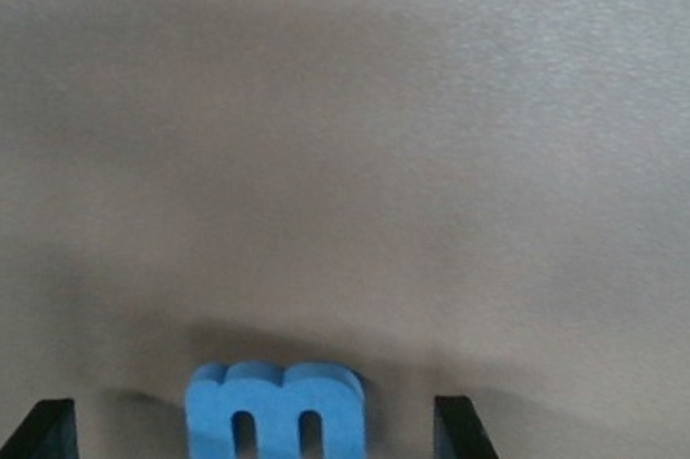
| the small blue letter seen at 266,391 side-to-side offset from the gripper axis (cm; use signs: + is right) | +0.3 |
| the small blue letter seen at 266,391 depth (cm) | 15.0 |
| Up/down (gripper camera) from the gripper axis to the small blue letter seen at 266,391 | up |
